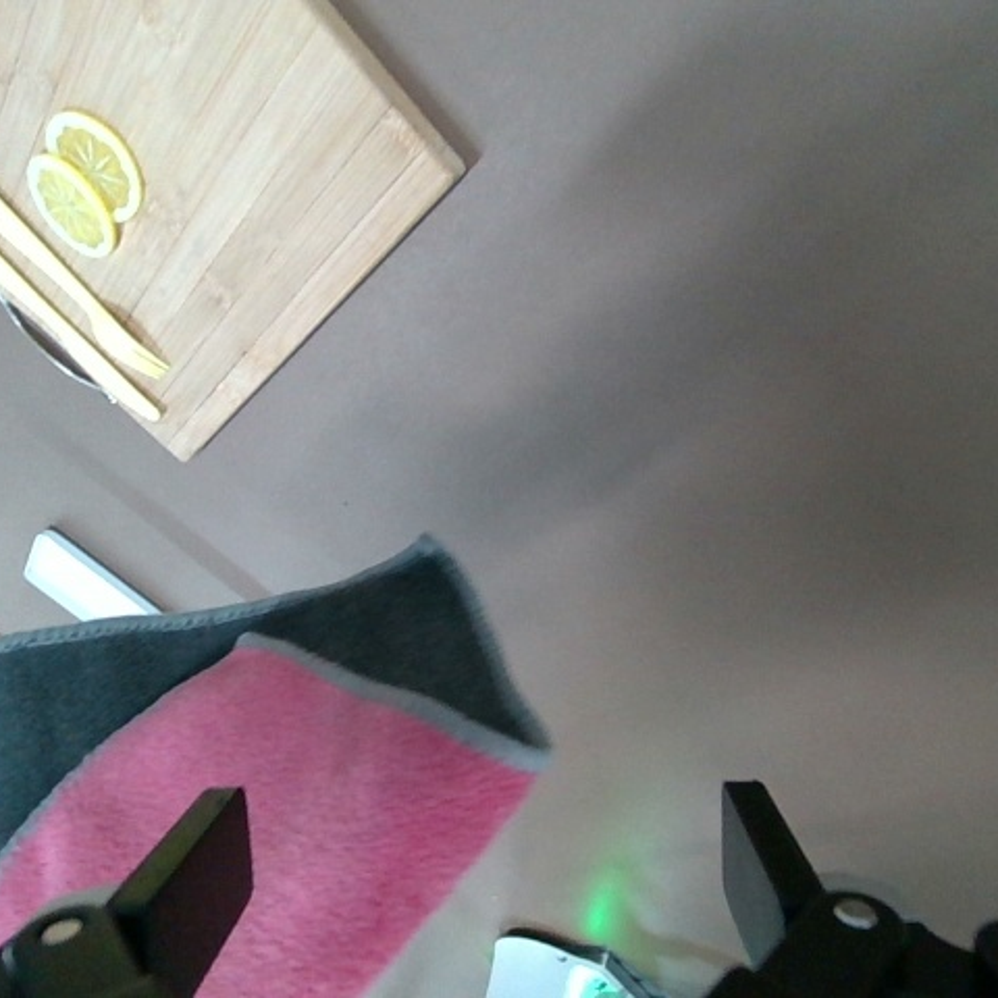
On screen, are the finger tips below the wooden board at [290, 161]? yes
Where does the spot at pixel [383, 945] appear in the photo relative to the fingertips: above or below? below
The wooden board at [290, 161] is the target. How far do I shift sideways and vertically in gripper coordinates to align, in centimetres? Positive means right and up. (-11.0, 19.9)
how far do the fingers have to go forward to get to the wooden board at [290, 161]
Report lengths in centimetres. 25.3
